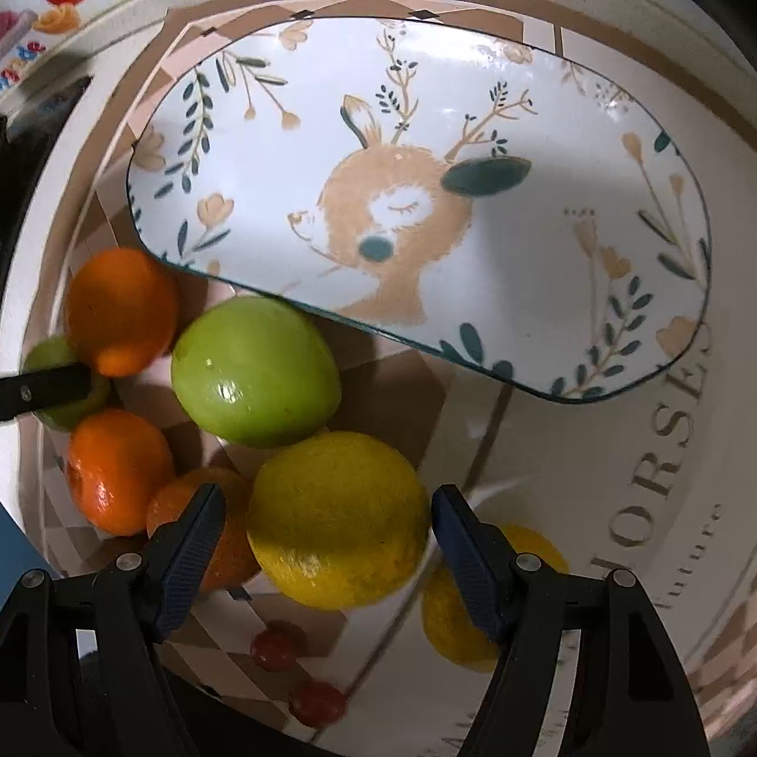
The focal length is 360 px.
Not the length, the width: how wide is the green apple @ (253, 371)? Report lengths in meters. Return JSON.
Answer:
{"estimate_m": 0.050}
distance camera the dark red fruit @ (279, 645)
Report lengths in meters. Return JSON.
Answer:
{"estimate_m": 0.154}
how far away is the green apple @ (253, 371) from the dark red fruit @ (279, 645)
Report lengths in meters. Return JSON.
Answer:
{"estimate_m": 0.147}
